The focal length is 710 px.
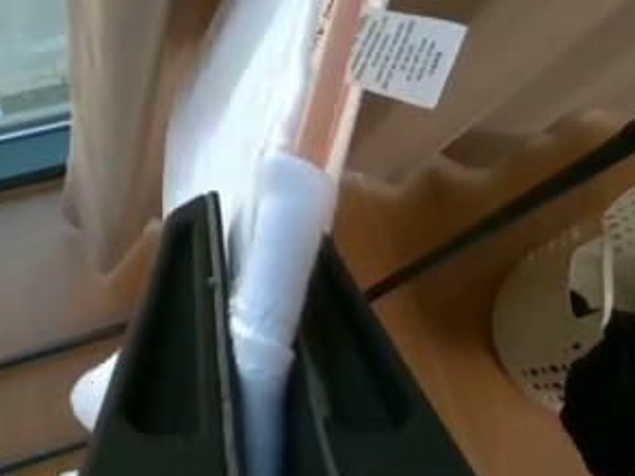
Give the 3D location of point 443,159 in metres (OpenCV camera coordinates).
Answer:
(0.240, -0.158, 1.491)

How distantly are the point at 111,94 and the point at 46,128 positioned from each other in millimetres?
678

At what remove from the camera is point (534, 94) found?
1.212 m

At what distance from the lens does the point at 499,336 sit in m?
1.361

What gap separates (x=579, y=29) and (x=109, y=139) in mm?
611

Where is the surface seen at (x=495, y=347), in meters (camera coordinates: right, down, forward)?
(0.318, 0.202, 1.393)

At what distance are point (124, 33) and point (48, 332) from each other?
748mm

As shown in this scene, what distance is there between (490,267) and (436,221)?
0.134 meters

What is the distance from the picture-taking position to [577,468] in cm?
137.2

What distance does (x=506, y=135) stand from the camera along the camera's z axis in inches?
52.45

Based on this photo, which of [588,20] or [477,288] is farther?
[477,288]

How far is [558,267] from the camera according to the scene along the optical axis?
1204 mm

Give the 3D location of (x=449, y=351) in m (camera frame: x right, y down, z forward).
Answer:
(0.233, 0.208, 1.363)

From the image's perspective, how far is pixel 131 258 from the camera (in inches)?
48.66

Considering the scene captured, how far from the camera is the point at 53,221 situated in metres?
1.215

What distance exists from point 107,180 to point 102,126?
133 mm

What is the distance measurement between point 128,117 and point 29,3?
0.401 m

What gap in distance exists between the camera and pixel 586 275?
3.667 ft

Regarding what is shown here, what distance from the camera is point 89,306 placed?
118.8cm
